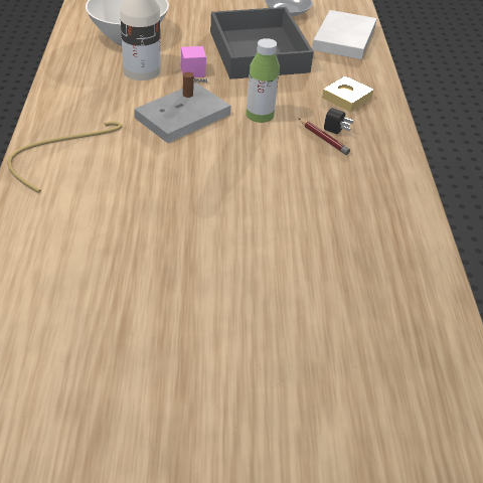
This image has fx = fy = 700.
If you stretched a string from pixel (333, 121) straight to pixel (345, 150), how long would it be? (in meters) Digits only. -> 0.060
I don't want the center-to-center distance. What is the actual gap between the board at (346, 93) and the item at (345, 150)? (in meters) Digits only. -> 0.085
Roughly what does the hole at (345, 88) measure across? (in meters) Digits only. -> 0.027
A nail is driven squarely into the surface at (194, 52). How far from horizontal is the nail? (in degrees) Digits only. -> 89
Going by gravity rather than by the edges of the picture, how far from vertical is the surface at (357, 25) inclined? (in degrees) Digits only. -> 90
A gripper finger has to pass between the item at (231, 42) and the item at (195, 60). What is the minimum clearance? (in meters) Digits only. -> 0.040
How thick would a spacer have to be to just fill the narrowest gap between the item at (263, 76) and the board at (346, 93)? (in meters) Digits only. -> 0.102
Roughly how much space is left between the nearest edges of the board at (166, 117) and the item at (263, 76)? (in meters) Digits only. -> 0.026
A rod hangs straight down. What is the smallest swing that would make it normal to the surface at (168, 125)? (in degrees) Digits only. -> 0
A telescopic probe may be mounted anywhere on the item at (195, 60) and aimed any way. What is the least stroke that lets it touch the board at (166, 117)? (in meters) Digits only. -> 0.048
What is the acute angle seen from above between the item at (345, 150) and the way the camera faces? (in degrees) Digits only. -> 43
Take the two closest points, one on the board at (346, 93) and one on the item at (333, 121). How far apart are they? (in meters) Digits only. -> 0.055
